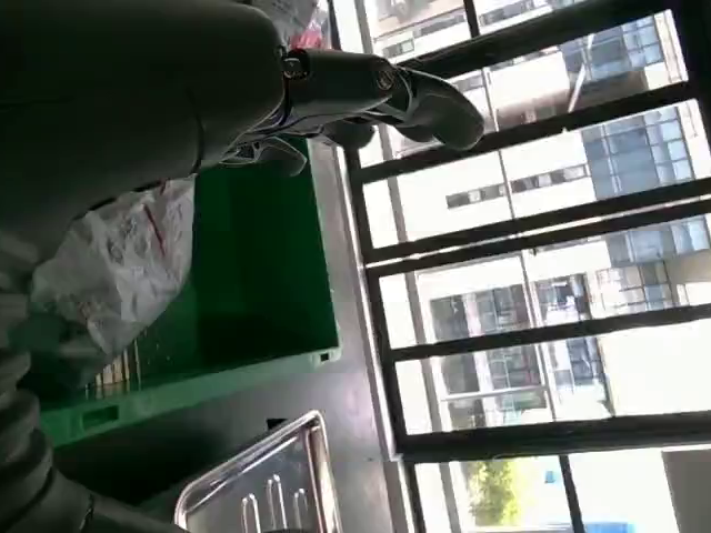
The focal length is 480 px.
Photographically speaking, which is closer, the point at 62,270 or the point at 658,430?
the point at 62,270

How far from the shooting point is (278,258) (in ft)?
1.43

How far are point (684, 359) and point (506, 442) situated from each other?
46.3 cm

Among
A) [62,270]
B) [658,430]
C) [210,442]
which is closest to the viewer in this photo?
[62,270]

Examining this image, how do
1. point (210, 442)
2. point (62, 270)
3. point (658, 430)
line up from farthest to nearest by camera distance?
point (658, 430) → point (210, 442) → point (62, 270)

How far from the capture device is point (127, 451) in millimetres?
304

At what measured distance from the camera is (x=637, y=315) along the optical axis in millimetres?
1165

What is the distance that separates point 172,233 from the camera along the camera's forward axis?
1.021ft

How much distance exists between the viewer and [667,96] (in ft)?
3.77

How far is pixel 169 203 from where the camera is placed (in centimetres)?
30.7

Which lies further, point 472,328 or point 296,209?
point 472,328

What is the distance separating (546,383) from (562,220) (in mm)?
418

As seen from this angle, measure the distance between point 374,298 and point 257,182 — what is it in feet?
3.18

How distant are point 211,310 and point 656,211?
1136mm

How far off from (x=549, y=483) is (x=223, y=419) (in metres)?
1.13

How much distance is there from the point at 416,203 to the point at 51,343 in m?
1.20

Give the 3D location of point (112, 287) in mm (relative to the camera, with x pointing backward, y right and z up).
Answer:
(-253, -128, -11)

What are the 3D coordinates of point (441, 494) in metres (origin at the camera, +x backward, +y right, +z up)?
(-1.339, 0.240, -0.637)

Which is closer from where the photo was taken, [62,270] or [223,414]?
[62,270]

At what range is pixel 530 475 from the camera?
1265 mm

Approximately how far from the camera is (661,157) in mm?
1152

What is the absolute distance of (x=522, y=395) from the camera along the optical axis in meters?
1.25

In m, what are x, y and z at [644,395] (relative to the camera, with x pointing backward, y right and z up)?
(-1.153, 0.694, -0.311)
